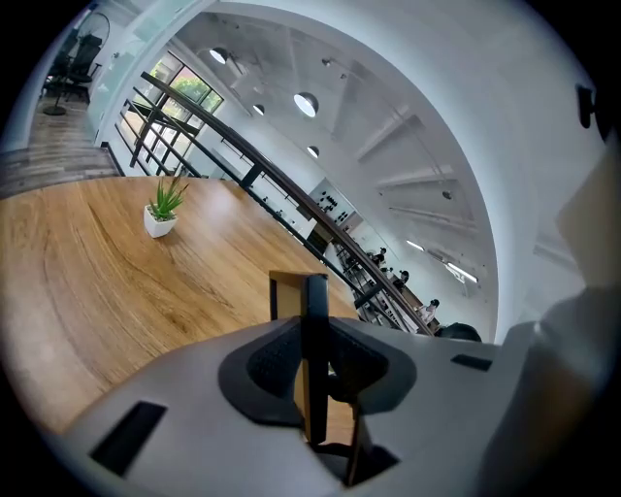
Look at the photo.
### What's the depth to the point at (379, 143)?
~3.20 m

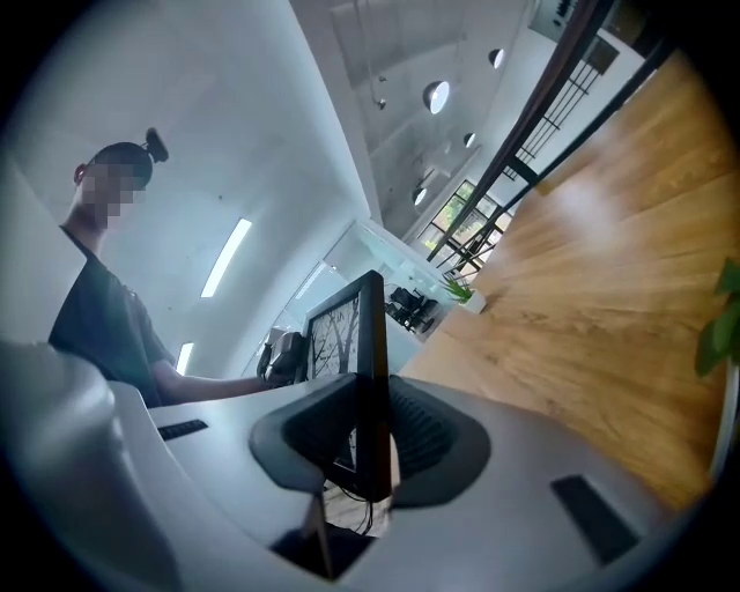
### What's the depth to the point at (439, 132)?
~3.86 m

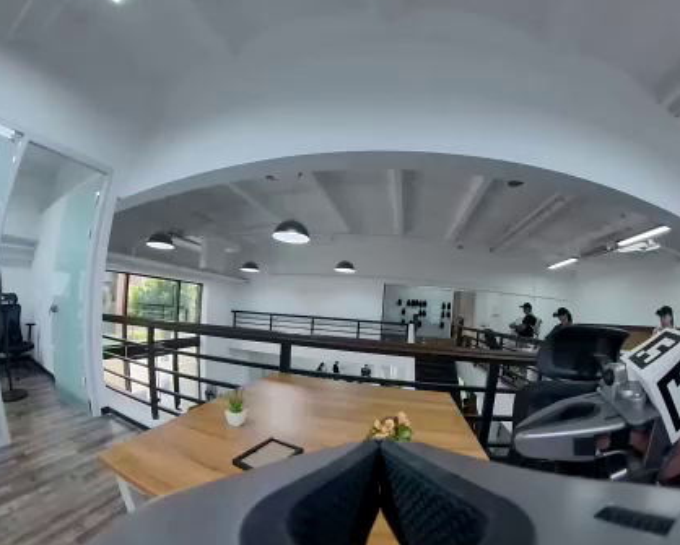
### What's the depth to the point at (274, 285)?
~7.01 m

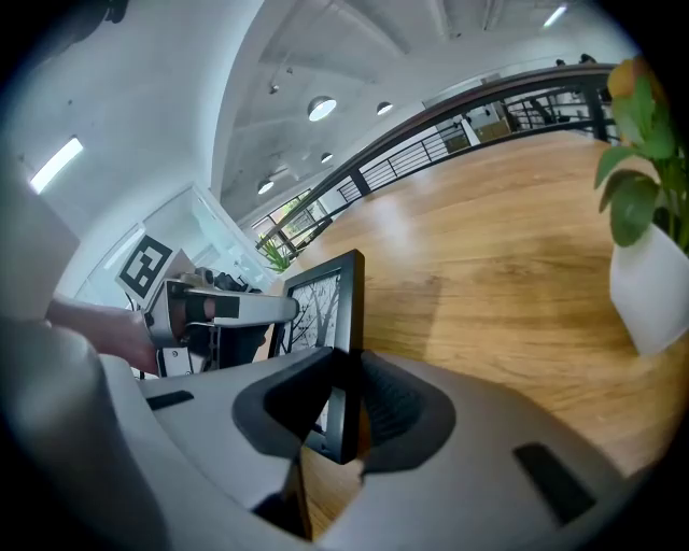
### What's the depth to the point at (259, 183)?
~4.00 m

